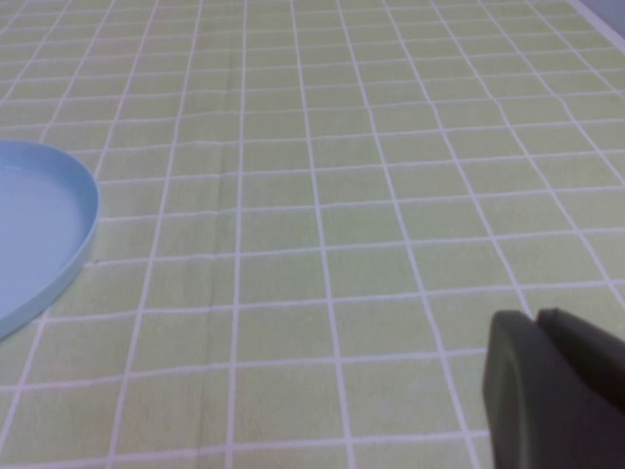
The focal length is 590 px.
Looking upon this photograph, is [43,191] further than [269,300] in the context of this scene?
Yes

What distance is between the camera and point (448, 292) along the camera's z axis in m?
0.325

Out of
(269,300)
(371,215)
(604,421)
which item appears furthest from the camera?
(371,215)

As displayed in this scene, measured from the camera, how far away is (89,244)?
0.345 m

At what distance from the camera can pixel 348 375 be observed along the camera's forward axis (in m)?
0.285

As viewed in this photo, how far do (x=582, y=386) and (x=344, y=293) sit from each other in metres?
0.239

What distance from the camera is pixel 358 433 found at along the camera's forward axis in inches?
10.31

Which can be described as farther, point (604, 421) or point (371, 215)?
point (371, 215)

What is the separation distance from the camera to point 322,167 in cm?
42.0

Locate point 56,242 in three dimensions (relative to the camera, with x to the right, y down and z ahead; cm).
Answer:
(-15.4, -0.3, 36.1)

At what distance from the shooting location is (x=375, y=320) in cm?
31.0

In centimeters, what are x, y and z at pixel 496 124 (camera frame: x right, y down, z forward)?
(14.2, -9.4, 45.5)

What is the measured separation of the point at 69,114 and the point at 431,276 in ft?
1.080

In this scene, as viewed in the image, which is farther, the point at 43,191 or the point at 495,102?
the point at 495,102

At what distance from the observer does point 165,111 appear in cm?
48.6

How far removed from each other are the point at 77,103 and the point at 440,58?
0.322 meters

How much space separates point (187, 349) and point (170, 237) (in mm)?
91

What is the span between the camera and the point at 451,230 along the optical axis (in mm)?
364

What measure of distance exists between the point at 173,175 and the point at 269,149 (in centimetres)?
7.2

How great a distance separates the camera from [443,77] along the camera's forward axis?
0.518m

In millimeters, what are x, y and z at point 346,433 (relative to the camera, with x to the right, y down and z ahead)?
(16, 82, 262)

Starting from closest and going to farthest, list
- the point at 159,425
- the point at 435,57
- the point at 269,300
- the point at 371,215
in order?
the point at 159,425 < the point at 269,300 < the point at 371,215 < the point at 435,57

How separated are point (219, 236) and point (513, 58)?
0.341 meters
